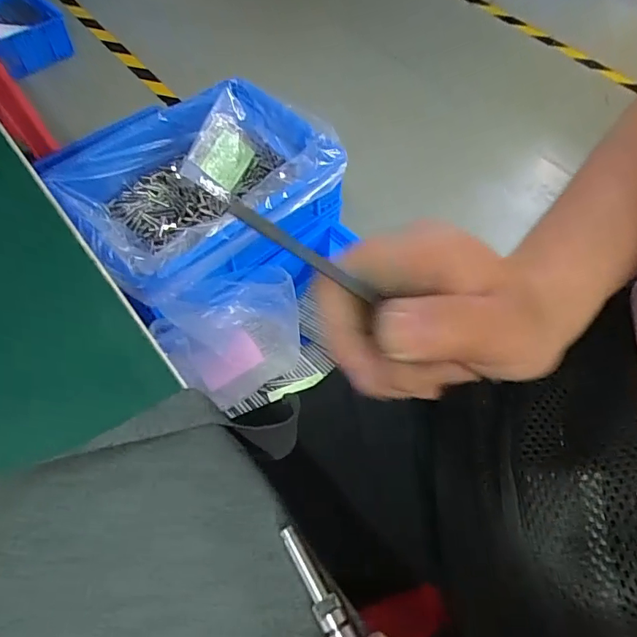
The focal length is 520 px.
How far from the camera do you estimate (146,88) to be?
1297 mm

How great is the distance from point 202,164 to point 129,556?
778 millimetres

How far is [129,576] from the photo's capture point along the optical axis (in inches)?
5.45

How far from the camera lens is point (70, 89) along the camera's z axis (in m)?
1.326

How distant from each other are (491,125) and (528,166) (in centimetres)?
20.3

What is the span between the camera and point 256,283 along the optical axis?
31.15 inches

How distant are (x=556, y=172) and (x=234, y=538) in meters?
1.969

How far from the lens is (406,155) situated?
202.6cm

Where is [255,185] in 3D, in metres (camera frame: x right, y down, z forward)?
(-0.109, -0.228, 0.885)

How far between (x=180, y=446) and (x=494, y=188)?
6.169 feet

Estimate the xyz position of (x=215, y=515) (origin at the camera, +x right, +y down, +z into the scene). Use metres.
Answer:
(-0.029, 0.056, 0.147)

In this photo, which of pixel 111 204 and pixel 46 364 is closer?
pixel 46 364

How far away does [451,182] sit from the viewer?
195.7 centimetres

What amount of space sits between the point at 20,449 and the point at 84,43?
1.153m

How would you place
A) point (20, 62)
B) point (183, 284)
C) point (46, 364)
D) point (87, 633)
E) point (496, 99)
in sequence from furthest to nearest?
point (496, 99) > point (20, 62) > point (183, 284) > point (46, 364) > point (87, 633)

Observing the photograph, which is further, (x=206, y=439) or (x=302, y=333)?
(x=302, y=333)

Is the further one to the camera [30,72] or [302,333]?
[30,72]

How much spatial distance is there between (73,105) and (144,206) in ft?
2.307

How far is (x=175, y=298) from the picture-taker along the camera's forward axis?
718 millimetres

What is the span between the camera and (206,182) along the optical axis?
83.7 centimetres

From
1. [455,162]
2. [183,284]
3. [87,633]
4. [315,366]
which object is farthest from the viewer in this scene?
[455,162]

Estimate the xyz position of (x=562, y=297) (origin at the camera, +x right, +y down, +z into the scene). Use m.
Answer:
(0.102, -0.009, 0.216)

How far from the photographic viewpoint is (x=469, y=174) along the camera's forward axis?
6.087ft
